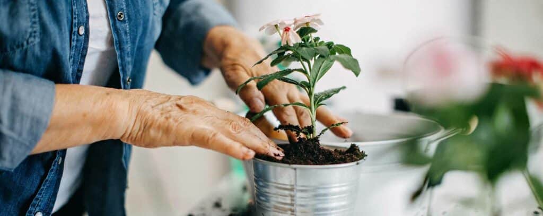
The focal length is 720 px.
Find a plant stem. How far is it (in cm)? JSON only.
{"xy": [311, 95], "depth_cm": 81.1}
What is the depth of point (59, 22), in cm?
84.5
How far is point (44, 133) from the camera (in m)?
0.765
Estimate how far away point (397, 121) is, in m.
0.967
